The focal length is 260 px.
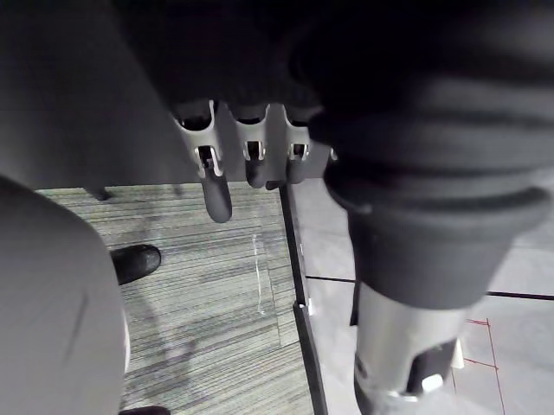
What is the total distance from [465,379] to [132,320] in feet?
1.936

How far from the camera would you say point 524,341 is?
31.6 centimetres

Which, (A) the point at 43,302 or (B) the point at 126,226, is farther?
(B) the point at 126,226

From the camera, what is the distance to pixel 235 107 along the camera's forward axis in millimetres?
117

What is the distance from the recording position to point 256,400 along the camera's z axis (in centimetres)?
63.5

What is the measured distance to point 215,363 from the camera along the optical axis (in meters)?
0.599

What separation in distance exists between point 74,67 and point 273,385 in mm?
727

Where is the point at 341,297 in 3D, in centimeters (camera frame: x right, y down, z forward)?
(13.9, 19.6, 63.0)

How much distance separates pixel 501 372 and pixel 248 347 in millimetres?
490

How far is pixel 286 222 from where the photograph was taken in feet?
2.339

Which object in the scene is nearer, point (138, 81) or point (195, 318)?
point (138, 81)

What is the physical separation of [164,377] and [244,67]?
2.121ft

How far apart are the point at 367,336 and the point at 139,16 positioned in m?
0.118

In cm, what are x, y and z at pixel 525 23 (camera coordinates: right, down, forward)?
(3.6, -2.9, 3.8)

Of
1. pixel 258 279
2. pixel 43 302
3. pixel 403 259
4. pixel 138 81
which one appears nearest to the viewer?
pixel 403 259

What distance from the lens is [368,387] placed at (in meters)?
0.107

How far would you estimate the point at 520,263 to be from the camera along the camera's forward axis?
12.22 inches

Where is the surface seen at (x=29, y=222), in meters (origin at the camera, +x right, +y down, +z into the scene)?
(-0.097, 0.002, 0.099)

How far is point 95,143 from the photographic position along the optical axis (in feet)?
0.596

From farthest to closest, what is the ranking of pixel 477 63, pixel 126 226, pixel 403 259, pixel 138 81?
pixel 126 226
pixel 138 81
pixel 403 259
pixel 477 63

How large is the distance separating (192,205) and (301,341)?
17.81 inches

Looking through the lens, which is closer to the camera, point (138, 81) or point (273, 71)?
point (273, 71)

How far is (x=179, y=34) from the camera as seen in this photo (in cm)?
7.0
